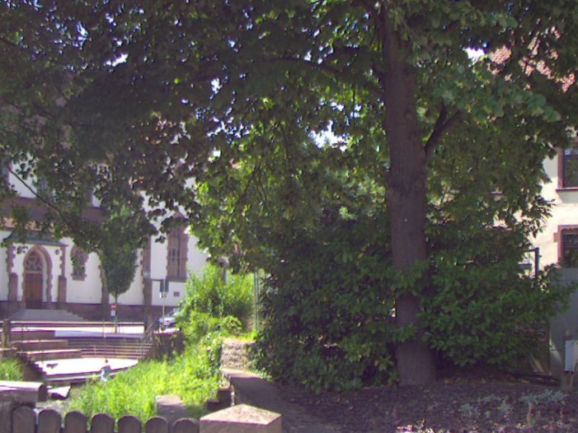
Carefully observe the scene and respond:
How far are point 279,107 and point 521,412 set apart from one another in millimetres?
7213

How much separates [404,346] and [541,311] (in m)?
1.84

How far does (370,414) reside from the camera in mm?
9260

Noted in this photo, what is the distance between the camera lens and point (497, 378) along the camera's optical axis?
1130 centimetres

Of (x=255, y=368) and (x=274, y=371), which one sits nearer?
(x=274, y=371)

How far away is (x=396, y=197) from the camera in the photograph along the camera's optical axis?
11.6 metres

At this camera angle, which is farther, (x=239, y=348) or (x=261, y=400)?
(x=239, y=348)

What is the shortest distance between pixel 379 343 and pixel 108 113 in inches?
203

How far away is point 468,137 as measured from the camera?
1448 centimetres

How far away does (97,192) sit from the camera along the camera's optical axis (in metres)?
14.8

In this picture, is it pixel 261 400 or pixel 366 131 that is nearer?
pixel 261 400

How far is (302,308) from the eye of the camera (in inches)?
489

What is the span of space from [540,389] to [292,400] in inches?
124

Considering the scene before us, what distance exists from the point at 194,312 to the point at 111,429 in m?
4.56

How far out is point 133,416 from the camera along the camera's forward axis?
50.8 ft

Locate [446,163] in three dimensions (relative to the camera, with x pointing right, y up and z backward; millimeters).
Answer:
(3200, 1027, -17432)

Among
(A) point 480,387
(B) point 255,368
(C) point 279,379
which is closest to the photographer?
(A) point 480,387

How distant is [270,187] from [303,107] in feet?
10.4

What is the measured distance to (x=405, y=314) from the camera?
11.5 metres

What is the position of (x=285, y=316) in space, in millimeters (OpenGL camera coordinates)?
(-76, -1512, -12796)

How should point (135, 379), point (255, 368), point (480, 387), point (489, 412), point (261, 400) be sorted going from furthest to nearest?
point (135, 379)
point (255, 368)
point (261, 400)
point (480, 387)
point (489, 412)

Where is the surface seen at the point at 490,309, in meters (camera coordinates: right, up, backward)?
(2.56, -1.16, -10.80)

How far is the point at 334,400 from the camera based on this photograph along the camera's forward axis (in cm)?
1056
